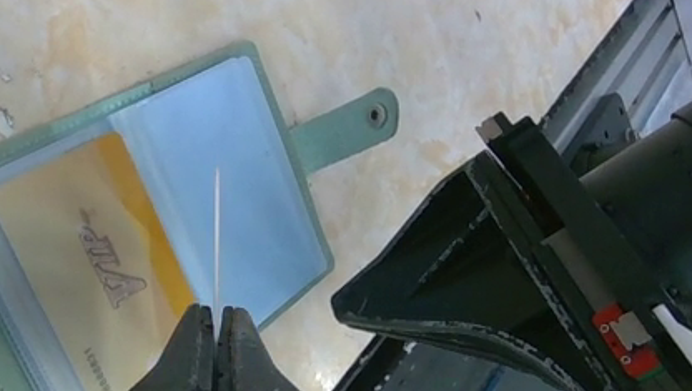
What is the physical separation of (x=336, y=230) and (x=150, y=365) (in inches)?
4.86

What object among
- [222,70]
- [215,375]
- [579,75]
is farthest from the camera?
[579,75]

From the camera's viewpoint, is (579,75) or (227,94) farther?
(579,75)

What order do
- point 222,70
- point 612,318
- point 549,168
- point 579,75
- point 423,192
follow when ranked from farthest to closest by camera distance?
point 579,75 → point 423,192 → point 222,70 → point 549,168 → point 612,318

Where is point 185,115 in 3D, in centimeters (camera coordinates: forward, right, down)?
(25.4, -5.8, -2.9)

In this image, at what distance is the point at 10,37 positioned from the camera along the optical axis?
214 millimetres

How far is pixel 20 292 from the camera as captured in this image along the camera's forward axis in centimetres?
19.4

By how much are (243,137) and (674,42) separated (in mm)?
593

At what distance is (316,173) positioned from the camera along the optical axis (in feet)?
1.059

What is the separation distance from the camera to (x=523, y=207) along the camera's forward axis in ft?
0.786

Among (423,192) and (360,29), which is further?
(423,192)

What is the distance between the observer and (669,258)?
0.708ft

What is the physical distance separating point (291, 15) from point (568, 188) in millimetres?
153

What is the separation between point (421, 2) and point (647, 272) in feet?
0.800

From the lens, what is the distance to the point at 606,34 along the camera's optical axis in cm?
63.1

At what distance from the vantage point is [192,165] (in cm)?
25.4

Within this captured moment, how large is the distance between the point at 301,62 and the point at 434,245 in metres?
0.108

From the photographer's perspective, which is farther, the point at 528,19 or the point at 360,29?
the point at 528,19

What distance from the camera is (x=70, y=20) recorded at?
23.2 centimetres

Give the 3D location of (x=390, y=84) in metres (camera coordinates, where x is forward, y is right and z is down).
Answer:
(0.375, 0.020, -0.056)

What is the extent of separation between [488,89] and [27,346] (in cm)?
33.1

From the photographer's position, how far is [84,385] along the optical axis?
0.673ft

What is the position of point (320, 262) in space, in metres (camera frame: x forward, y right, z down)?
(0.305, -0.012, 0.028)
